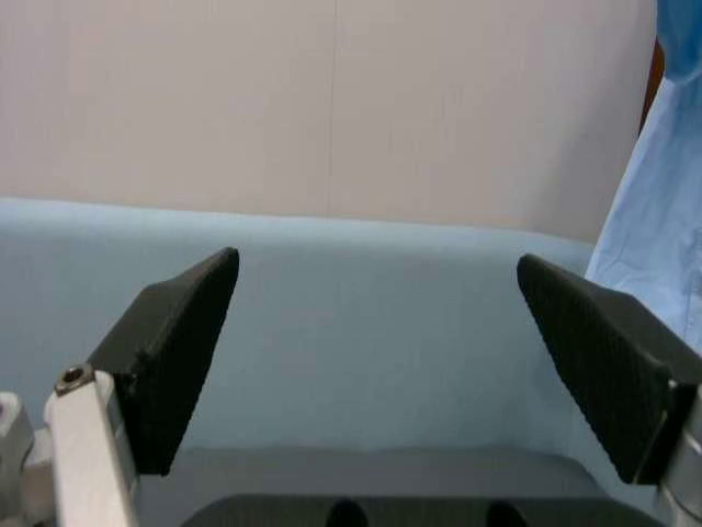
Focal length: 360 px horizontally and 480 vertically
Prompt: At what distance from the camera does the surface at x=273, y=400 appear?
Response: Around 781 millimetres.

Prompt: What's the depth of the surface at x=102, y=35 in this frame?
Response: The depth is 714 millimetres.

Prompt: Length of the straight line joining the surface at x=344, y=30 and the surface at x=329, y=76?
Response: My estimate is 78 millimetres.

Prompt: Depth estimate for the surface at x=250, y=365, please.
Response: 766 millimetres or so.

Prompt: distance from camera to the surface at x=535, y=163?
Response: 856 millimetres.

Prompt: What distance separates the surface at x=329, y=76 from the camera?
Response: The depth is 783 millimetres.

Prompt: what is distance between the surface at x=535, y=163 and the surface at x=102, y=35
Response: Looks like 978 millimetres.

